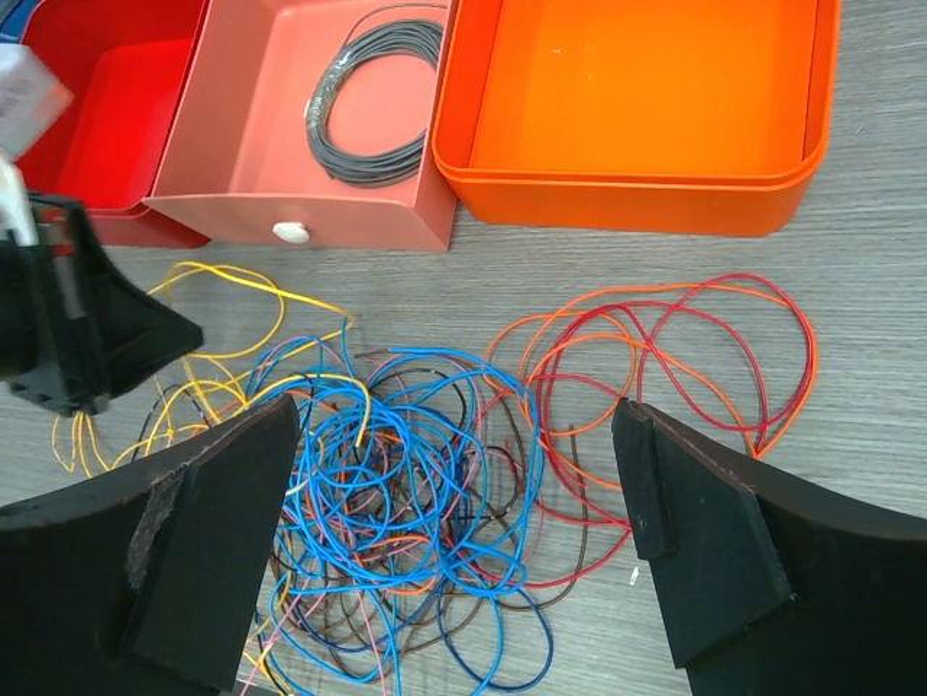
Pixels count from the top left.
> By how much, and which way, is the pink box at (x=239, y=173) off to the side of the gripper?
Left 16.3 cm
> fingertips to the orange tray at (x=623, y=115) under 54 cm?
Yes
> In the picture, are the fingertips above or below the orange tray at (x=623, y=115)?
Below
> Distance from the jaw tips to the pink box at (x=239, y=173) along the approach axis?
27.7 cm
